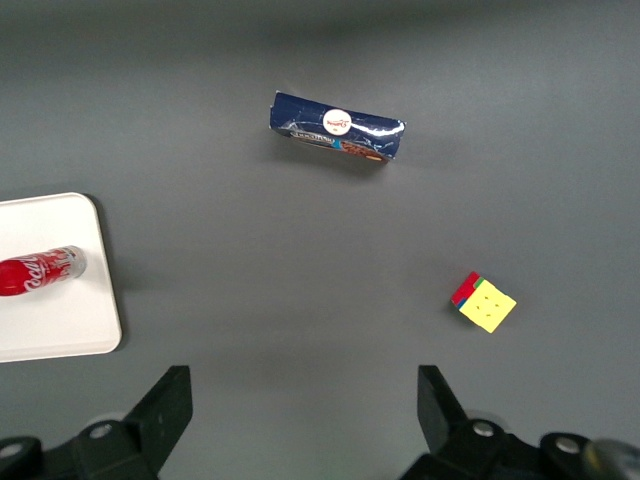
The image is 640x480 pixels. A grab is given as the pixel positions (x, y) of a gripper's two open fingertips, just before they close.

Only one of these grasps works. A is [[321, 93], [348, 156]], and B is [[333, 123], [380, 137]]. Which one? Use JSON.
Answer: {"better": "A", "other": "too_narrow"}

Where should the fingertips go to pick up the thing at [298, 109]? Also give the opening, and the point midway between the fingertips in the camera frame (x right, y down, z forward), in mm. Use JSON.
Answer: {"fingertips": [[331, 148], [342, 103]], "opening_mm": 56, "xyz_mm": [15, -140, 470]}

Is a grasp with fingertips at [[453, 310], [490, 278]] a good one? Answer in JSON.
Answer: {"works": true}

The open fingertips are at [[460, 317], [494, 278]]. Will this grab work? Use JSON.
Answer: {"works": true}

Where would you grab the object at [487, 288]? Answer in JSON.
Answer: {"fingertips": [[465, 326], [496, 274]]}

